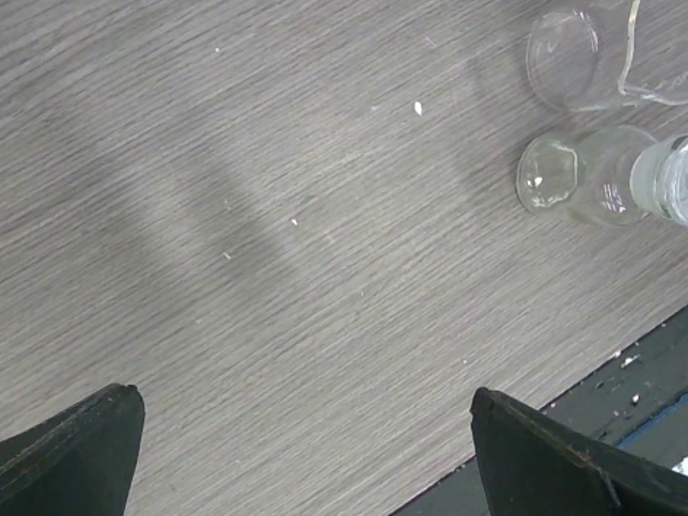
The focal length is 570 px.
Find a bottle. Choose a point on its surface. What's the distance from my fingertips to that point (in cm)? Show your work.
Where the fingertips would meet: pixel (306, 400), depth ≈ 14.9 cm
Bottle: pixel (611, 174), depth ≈ 24.6 cm
Ahead = object depth - fingertip depth = 24.6 - 14.9 = 9.7 cm
Right of the fingertips ≈ 13.0 cm
Down from the fingertips ≈ -8.6 cm
Straight-line distance = √(ahead² + right² + down²) = √(9.7² + 13.0² + (-8.6)²) = 18.4 cm
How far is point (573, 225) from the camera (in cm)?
31.8
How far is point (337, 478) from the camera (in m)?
0.308
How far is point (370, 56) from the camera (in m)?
0.257
